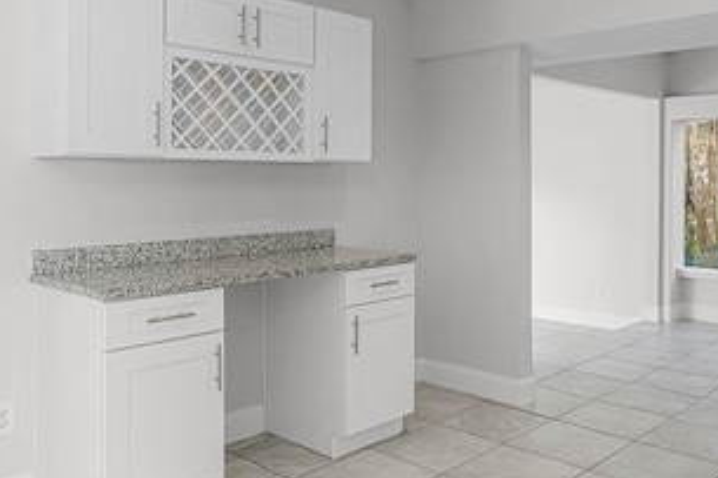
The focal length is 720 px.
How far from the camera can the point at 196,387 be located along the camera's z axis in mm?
2860

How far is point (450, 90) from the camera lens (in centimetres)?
439

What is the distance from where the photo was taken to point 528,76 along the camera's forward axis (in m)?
4.11

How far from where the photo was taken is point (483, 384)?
428 cm

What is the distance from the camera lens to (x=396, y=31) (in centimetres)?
440

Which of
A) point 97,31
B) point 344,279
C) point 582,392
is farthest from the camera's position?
point 582,392

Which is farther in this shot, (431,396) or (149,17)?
(431,396)

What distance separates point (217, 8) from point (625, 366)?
350cm

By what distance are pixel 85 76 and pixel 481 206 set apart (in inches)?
90.9

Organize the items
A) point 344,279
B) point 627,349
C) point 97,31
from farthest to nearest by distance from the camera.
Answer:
point 627,349 > point 344,279 > point 97,31

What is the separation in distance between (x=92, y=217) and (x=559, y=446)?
93.3 inches

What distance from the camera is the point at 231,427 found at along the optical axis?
373 cm

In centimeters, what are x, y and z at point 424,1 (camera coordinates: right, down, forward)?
(42, -149, 438)

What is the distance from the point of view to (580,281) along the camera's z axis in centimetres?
664

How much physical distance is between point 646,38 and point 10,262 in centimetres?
317

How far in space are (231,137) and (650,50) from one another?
2449 mm

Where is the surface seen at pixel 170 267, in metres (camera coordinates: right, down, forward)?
(-0.80, 0.11, 3.30)

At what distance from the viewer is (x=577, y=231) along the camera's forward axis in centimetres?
668

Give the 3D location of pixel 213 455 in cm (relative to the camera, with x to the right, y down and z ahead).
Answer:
(-54, 82, 293)

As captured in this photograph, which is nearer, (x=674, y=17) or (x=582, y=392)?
(x=674, y=17)

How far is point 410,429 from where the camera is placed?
3.79m

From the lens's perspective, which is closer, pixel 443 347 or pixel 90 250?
pixel 90 250

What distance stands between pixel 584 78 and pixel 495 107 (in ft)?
4.55
